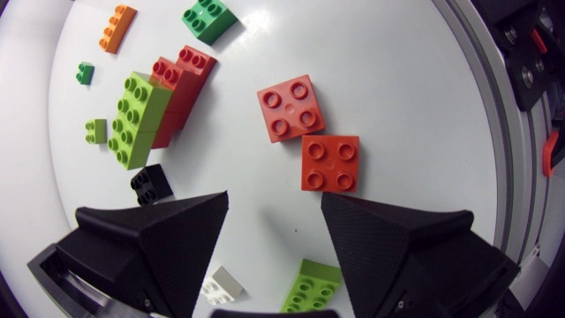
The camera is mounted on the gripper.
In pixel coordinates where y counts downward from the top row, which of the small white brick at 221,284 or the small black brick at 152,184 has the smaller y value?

The small black brick.

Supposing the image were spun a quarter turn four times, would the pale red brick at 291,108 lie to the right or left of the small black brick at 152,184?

Right.

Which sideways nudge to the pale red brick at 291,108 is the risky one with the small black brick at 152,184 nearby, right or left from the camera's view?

Left.

